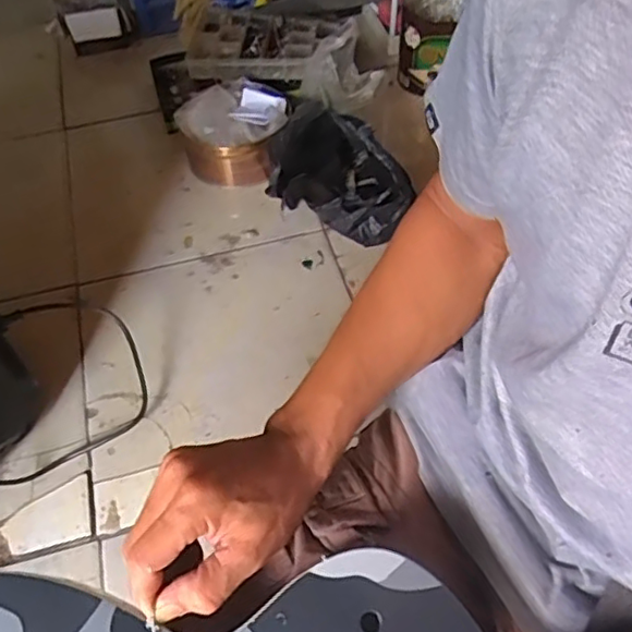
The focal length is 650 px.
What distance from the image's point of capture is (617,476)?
0.344 meters

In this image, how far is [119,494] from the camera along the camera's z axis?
80.9 cm

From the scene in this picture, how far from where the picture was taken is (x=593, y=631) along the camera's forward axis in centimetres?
39.2

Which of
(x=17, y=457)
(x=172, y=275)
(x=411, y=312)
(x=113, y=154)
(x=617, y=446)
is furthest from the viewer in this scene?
(x=113, y=154)

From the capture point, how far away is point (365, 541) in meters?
0.431

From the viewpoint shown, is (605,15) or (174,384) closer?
(605,15)

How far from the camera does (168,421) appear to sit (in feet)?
2.831

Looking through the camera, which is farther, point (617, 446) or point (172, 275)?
point (172, 275)

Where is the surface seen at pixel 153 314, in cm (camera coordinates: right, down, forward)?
(-24.0, -0.2, 95.7)

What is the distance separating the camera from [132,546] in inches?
14.29

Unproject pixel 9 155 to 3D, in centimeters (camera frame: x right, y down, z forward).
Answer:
(-54.3, -28.4, 115.1)

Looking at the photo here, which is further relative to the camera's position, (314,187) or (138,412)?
(314,187)

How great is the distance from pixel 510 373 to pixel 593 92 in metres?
0.175

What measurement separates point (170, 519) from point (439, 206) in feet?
0.910

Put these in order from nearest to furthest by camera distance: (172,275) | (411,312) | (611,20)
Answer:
(611,20)
(411,312)
(172,275)

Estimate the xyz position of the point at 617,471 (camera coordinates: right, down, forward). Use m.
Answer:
(0.159, 0.082, 0.342)

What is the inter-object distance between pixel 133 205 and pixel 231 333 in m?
0.364

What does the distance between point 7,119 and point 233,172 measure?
0.681 meters

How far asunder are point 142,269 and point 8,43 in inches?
29.35

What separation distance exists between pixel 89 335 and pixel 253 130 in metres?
0.429

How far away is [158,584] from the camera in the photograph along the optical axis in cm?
36.0

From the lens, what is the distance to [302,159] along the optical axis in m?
1.012

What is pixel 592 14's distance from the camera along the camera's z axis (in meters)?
0.243
